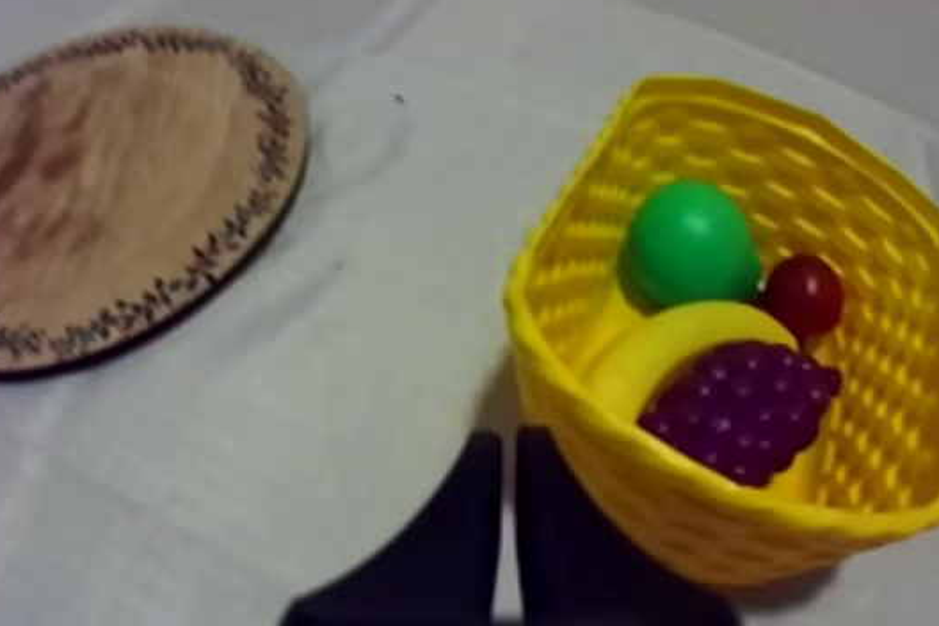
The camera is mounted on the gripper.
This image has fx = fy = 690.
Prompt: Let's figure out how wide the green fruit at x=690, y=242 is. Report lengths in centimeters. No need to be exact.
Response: About 7 cm, judging by the image.

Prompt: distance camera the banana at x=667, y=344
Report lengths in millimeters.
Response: Approximately 315 mm.

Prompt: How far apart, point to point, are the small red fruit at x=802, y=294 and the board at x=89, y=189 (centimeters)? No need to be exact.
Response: Close to 41 cm.

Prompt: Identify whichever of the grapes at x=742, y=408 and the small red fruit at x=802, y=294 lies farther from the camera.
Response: The small red fruit is further away.

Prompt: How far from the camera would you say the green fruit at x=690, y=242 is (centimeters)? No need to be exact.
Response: Depth: 33 cm.

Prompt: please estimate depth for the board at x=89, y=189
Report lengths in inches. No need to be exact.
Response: 14 in.

